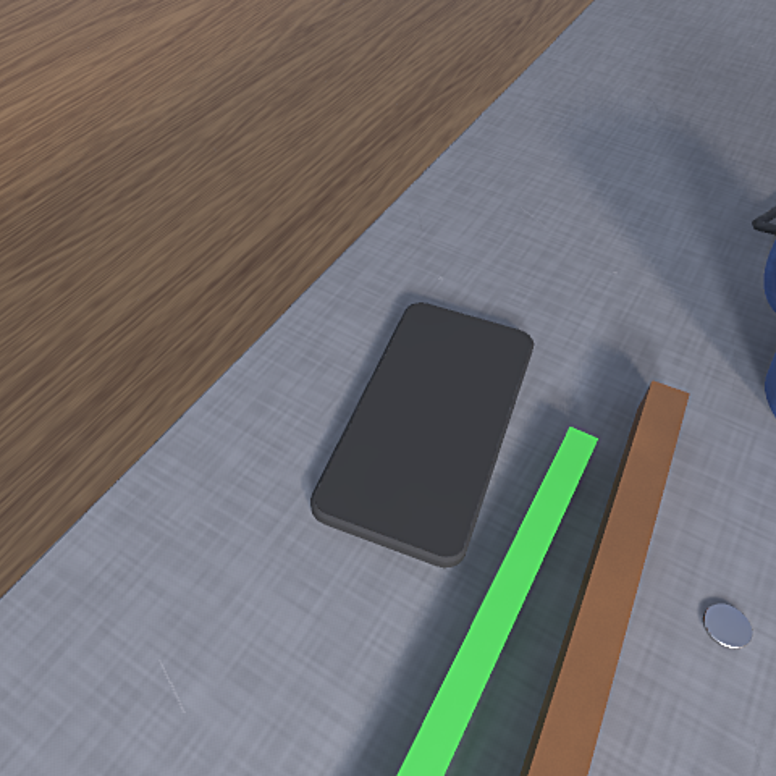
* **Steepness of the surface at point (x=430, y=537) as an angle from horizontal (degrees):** 0 deg
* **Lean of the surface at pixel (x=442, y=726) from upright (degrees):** 90 deg
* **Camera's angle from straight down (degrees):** 41 deg
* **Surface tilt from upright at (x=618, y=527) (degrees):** 90 deg
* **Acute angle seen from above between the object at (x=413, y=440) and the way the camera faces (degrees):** 15 deg
